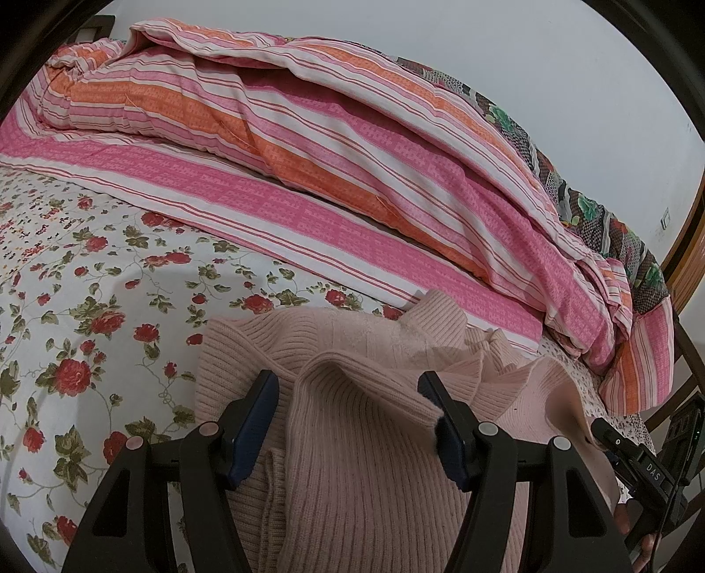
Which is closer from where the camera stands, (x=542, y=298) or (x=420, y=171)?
(x=420, y=171)

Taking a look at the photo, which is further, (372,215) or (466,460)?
(372,215)

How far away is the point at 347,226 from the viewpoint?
0.274m

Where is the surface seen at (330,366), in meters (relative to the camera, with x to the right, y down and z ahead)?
(-0.007, 0.024, 0.108)

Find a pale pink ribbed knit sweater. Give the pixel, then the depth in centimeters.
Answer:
(353, 494), 9.0 centimeters

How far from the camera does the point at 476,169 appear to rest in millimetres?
243

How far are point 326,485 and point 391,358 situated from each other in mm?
101

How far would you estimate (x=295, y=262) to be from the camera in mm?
216

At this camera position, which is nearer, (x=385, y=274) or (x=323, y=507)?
(x=323, y=507)

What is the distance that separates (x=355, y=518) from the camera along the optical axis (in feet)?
0.271

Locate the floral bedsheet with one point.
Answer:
[88, 335]

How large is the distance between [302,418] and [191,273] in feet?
0.397

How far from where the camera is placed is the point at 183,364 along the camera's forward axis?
0.114 metres

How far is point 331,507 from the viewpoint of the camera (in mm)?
84

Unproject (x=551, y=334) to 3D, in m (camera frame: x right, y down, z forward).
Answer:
(0.401, 0.056, 0.423)

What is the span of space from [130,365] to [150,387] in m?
0.016

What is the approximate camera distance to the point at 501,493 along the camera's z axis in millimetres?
48

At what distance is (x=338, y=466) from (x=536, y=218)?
34.3cm

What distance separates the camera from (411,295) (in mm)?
252
